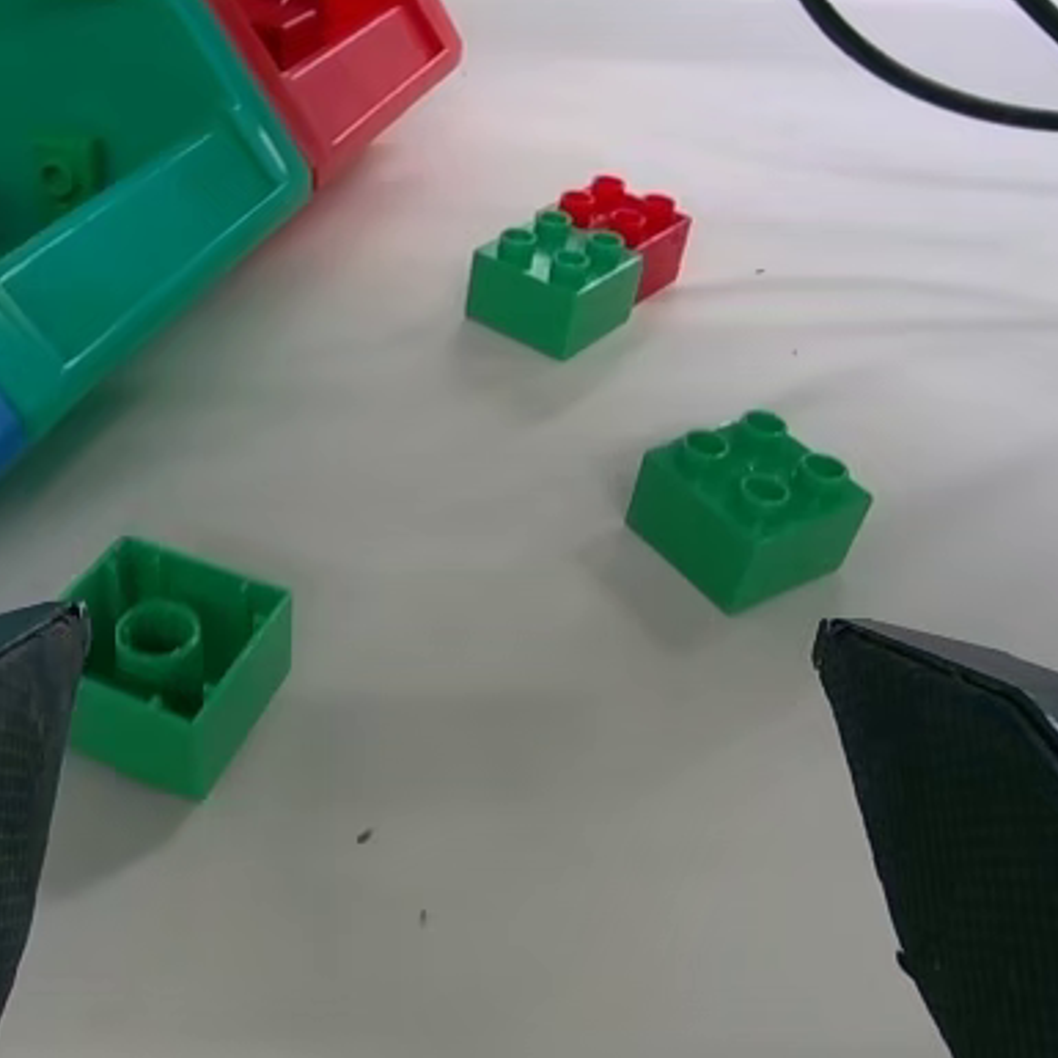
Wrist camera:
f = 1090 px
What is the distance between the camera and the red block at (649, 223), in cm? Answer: The red block at (649, 223) has a depth from the camera of 29.1 cm.
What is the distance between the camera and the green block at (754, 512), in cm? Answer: The green block at (754, 512) has a depth from the camera of 19.9 cm.
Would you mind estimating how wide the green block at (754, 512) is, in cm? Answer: Side to side, the width of the green block at (754, 512) is about 4.0 cm.
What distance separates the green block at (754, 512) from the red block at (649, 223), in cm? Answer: In the real scene, the green block at (754, 512) and the red block at (649, 223) are separated by 12.5 cm, point to point.
